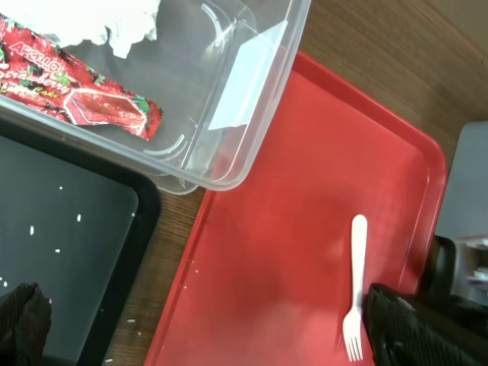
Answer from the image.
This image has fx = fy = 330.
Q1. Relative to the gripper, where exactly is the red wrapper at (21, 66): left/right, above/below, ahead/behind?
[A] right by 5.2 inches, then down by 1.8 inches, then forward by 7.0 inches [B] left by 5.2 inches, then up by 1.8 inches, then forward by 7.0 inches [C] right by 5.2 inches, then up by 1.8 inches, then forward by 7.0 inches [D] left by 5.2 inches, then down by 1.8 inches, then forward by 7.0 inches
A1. B

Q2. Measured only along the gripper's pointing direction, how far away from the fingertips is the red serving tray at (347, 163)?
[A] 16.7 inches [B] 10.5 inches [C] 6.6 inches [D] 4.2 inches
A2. B

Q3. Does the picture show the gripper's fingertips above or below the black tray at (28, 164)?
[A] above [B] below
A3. B

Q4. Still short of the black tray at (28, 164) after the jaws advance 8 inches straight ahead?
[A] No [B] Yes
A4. A

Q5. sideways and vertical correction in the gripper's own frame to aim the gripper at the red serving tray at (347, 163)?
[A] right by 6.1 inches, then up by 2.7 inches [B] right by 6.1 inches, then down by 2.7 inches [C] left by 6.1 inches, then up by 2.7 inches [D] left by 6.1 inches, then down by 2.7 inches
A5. B

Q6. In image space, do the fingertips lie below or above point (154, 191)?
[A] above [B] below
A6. B

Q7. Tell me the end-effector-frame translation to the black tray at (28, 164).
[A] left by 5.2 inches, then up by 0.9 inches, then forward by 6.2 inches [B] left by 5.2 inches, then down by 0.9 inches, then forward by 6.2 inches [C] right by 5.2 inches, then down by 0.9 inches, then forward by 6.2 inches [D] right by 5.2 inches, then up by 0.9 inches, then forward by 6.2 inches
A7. B

